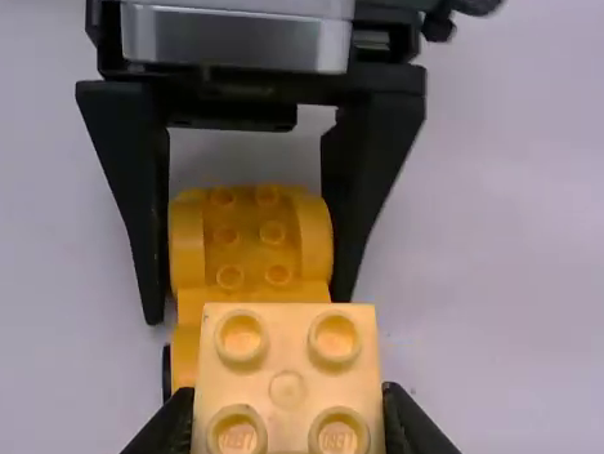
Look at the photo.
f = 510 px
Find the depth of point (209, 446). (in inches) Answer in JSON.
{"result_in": 3.2}

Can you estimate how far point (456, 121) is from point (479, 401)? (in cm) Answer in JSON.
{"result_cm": 14.6}

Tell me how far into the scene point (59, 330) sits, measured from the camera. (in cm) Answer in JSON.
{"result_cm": 17.3}

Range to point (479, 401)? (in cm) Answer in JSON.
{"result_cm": 18.2}

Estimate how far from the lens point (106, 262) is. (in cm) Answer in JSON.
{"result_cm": 19.0}

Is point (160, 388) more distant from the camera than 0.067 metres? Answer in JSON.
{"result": true}

